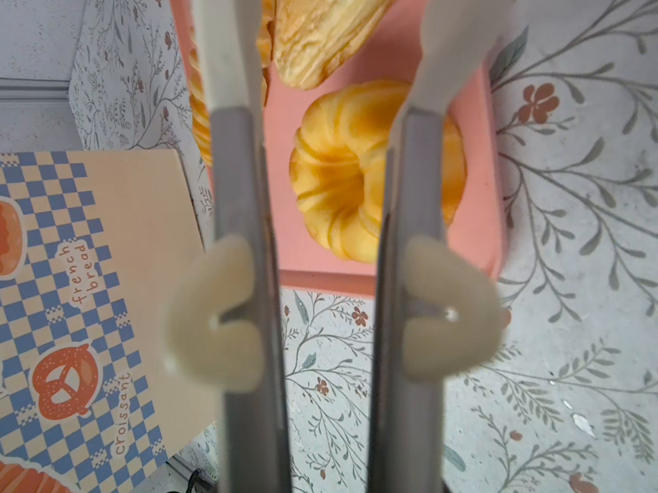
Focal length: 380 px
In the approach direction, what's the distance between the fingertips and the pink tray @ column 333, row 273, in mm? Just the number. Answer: 167
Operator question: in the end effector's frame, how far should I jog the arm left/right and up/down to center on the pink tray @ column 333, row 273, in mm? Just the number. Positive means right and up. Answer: [4, -57]
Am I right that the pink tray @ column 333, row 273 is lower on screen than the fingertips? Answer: no
